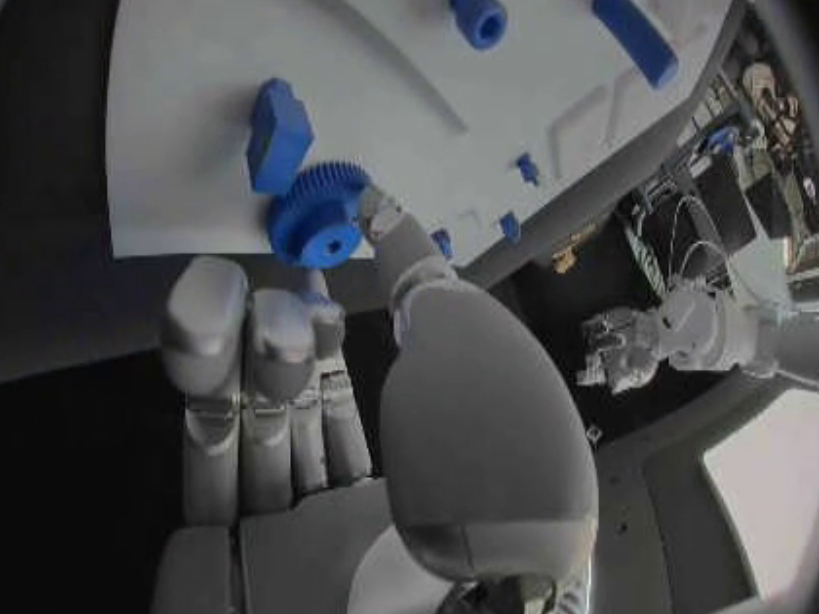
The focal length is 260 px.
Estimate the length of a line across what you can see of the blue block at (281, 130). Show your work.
Physical size ≈ 3.0 cm
Edges: (273, 194), (288, 84)
Size in the image = √((288 - 273)² + (194 - 84)²) = 111 px
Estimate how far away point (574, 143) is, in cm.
15.7
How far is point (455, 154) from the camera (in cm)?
14.0
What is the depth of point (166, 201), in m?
0.083
